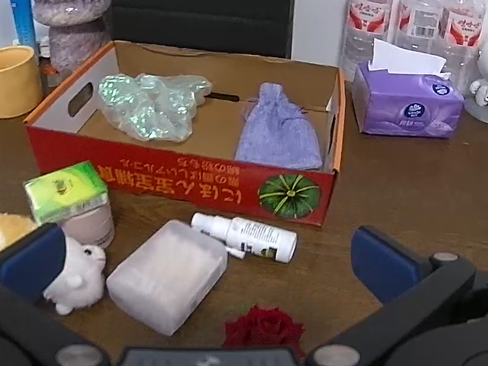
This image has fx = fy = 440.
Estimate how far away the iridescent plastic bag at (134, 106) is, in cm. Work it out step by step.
Real size ≈ 11.8 cm
Opposite edges: (102, 105), (195, 109)
Size in pixels = sqrt((195 - 102)^2 + (109 - 105)^2) = 93 px
Depth = focal length * real size / size in pixels = 440 * 11.8 / 93 = 55.8 cm
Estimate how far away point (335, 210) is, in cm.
44.1
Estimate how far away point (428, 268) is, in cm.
9.1
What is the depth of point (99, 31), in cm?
69.5
